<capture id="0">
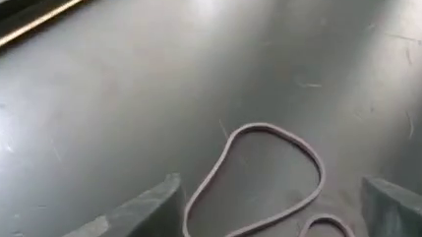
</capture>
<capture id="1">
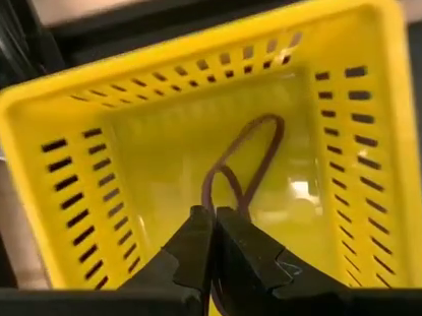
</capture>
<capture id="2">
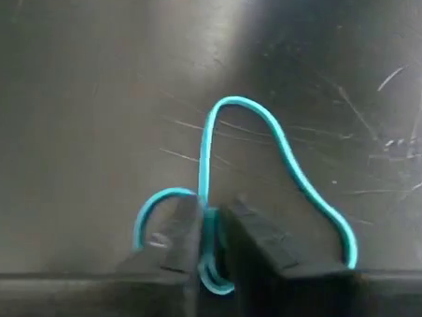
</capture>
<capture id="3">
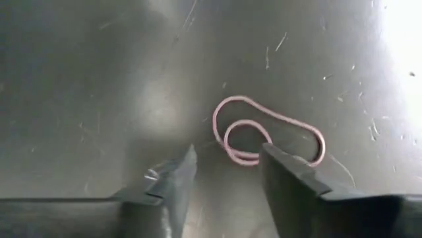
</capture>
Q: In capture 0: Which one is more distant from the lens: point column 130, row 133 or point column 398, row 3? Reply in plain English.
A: In terms of distance to the camera, between point column 130, row 133 and point column 398, row 3 the larger belongs to point column 398, row 3.
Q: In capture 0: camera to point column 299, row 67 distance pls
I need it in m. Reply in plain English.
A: Point column 299, row 67 has a depth from the camera of 0.184 m.
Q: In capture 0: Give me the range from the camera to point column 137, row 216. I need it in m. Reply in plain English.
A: Seen from the camera, point column 137, row 216 lies at a depth of 0.075 m.
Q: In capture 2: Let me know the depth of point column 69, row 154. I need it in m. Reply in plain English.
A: Point column 69, row 154 has a depth from the camera of 0.101 m.
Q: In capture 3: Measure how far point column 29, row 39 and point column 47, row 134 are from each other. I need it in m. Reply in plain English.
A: The vector from point column 29, row 39 to point column 47, row 134 has a length of 0.071 m.
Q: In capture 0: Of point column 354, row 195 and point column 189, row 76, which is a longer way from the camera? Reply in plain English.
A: Between point column 354, row 195 and point column 189, row 76, the object deeper in the scene is point column 189, row 76.
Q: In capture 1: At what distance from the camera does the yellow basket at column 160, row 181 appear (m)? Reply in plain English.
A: Relative to the camera, the yellow basket at column 160, row 181 sits at a depth of 0.146 m.
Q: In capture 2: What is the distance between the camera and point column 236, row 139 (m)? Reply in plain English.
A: From where the picture was taken, point column 236, row 139 is about 0.110 m away.
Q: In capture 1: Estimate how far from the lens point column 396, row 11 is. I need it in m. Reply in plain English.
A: Point column 396, row 11 is at a depth of 0.078 m.
